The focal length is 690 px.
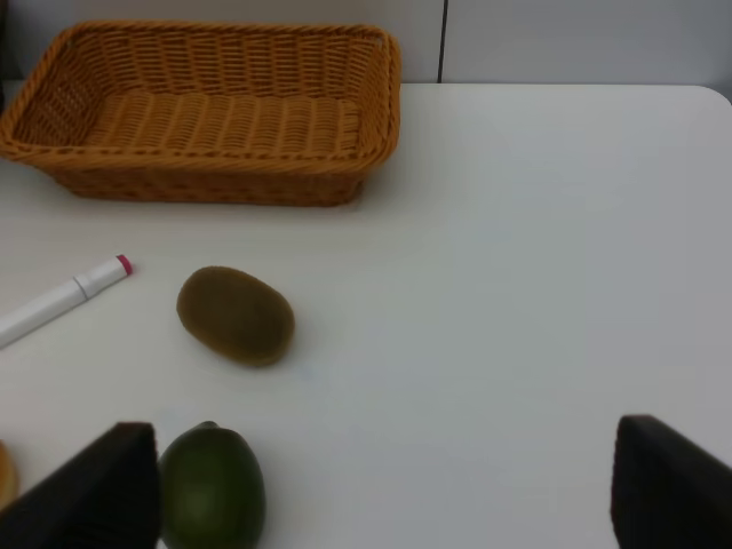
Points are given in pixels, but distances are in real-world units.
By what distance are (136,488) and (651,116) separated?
63.3 centimetres

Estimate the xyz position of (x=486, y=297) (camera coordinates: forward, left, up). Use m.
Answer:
(0.492, -0.083, -0.016)

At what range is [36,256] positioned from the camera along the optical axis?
0.509 m

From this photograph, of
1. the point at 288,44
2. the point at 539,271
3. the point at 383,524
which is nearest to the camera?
the point at 383,524

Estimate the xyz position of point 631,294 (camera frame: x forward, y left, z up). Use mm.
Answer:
(497, -186, -13)

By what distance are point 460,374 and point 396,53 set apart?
285mm

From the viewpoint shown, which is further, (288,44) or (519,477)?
(288,44)

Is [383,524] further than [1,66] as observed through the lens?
No

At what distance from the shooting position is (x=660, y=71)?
660 millimetres

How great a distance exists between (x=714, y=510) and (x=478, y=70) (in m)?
0.619

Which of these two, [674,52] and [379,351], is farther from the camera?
[674,52]

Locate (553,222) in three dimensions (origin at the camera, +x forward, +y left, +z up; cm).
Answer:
(54.5, -14.4, 4.1)

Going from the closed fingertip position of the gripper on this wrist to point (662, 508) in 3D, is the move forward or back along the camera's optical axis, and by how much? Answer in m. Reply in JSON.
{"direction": "back", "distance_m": 0.019}

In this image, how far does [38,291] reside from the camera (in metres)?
0.487

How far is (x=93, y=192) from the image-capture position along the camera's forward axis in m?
0.537

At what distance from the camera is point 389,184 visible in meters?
0.572

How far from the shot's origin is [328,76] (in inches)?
24.99

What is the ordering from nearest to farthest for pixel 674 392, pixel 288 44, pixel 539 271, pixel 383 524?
1. pixel 383 524
2. pixel 674 392
3. pixel 539 271
4. pixel 288 44

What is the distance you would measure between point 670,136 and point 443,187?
21.7 centimetres

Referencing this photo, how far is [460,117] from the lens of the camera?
63.5cm

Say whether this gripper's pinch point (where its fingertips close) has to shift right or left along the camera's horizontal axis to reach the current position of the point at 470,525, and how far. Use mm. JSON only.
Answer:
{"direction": "right", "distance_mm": 53}

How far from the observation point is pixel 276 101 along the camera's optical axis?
64.5 centimetres

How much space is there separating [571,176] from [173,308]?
336mm

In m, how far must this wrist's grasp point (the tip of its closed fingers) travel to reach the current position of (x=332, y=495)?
0.290

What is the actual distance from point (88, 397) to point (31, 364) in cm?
4.8

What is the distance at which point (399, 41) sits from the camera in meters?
0.642

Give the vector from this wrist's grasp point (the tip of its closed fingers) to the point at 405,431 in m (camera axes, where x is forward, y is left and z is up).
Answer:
(0.300, -0.020, -0.064)
